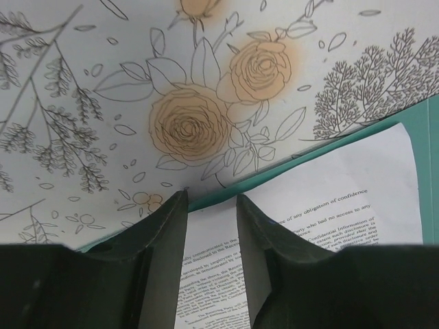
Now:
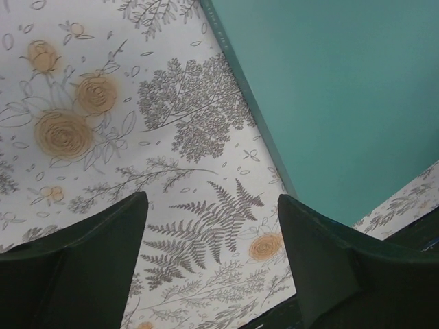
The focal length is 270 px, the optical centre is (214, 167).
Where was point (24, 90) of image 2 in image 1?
[153, 44]
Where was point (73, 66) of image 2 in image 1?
[242, 15]
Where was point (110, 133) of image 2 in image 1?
[257, 134]
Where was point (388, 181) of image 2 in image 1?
out of view
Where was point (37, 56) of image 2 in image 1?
out of view
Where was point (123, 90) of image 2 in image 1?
[305, 70]
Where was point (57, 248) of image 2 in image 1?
on the gripper
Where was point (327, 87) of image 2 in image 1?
out of view
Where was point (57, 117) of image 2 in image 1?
[190, 97]
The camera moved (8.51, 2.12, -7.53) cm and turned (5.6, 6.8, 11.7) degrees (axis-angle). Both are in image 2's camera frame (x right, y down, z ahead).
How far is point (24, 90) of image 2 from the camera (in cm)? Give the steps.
Match in image 1: (153, 44)
Lens distortion: small
With the camera's turn undone = (153, 44) rotated by (-5.6, -6.8, -11.7) degrees = (100, 88)
Shift in x = 100 - 24 = 76 px
Pixels from centre = 100 - 214 = -114 px
Depth = (focal length * move right - pixels from centre * move ahead) / shift = (270 * 8.51 - (-114) * (-7.53)) / 76 = (2297.7 - 858.42) / 76 = 1439.28 / 76 = 18.9 cm
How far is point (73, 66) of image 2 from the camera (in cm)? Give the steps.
Match in image 1: (242, 15)
Lens distortion: small
With the camera's turn undone = (242, 15) rotated by (-5.6, -6.8, -11.7) degrees = (182, 49)
Shift in x = 182 - 73 = 109 px
Pixels from centre = 182 - 214 = -32 px
Depth = (focal length * move right - pixels from centre * move ahead) / shift = (270 * 8.51 - (-32) * (-7.53)) / 109 = (2297.7 - 240.96) / 109 = 2056.74 / 109 = 18.9 cm
